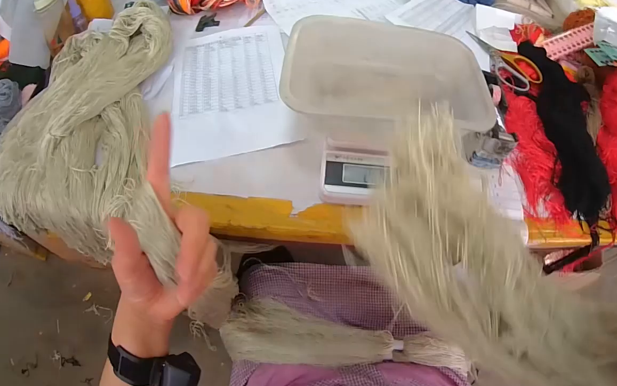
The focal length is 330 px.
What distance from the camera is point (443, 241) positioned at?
26.8 cm

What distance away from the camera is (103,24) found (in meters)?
0.570

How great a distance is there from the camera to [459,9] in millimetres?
674

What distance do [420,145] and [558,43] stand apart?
62.3cm

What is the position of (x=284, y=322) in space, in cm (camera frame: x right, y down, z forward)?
(-4.5, 20.8, 50.2)

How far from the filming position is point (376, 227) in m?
0.288

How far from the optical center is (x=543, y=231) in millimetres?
402

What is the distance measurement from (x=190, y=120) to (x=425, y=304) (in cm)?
42.1

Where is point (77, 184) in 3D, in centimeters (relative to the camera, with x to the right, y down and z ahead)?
(-34.6, -0.7, 39.9)

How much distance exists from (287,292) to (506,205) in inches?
15.76

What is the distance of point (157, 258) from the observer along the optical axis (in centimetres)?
24.2

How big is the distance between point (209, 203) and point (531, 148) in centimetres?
52.2

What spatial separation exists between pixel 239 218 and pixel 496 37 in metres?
0.675

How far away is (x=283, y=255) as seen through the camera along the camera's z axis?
2.298ft

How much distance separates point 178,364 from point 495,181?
19.12 inches

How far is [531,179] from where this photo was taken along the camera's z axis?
44.3cm

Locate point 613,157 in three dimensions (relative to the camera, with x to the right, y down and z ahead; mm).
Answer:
(538, -59, 395)

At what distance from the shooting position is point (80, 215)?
0.395 m
